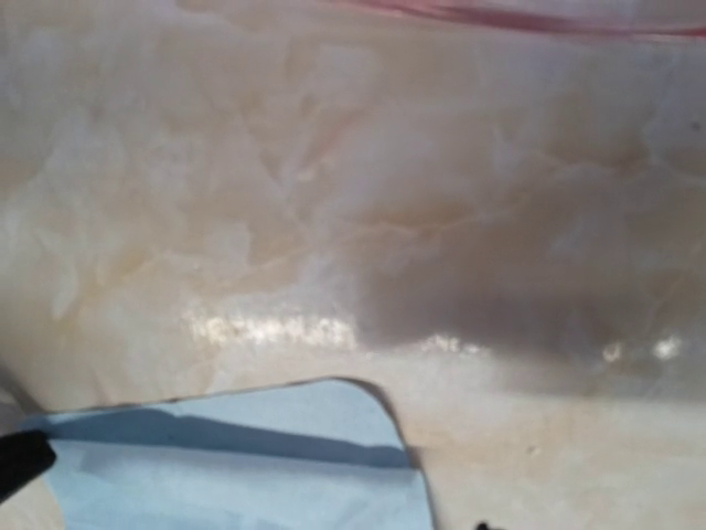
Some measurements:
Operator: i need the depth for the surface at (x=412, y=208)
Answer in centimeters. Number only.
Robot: 11.1
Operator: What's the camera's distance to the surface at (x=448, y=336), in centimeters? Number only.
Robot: 11.9
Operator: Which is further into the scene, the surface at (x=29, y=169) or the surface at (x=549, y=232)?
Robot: surface at (x=29, y=169)
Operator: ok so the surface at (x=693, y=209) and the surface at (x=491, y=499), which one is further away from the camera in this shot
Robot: surface at (x=491, y=499)
